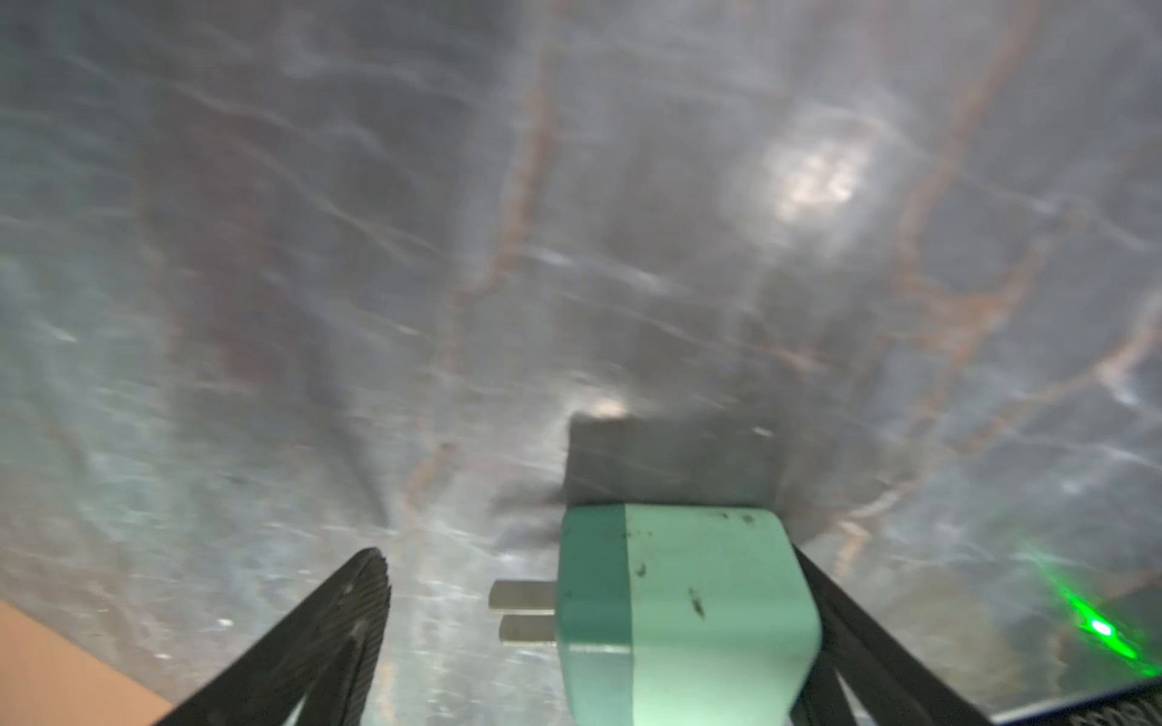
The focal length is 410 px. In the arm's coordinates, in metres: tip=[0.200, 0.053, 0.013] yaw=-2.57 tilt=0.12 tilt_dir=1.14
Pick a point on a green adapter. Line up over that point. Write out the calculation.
Green adapter: pixel (691, 603)
Where the gripper would land: (574, 583)
Gap right in the image ≈ 0.022 m
Gap up in the image ≈ 0.018 m (as if seen from straight overhead; perspective puts the point's pixel below the landing spot)
Image right, in the arm's axes = (cos(yaw), sin(yaw)) = (cos(-2.57), sin(-2.57)) = (-0.841, -0.541)
Image up, in the arm's axes = (-sin(yaw), cos(yaw)) = (0.541, -0.841)
Move = gap right × image right + gap up × image up = 0.022 × (-0.841, -0.541) + 0.018 × (0.541, -0.841) = (-0.009, -0.027) m
New position = tip + move = (0.200, 0.053) + (-0.009, -0.027) = (0.191, 0.026) m
Length of the move = √((-0.009)² + (-0.027)²) = 0.028 m
Lined up before moving (within 0.02 m)? 0.028 ≥ 0.02, so no
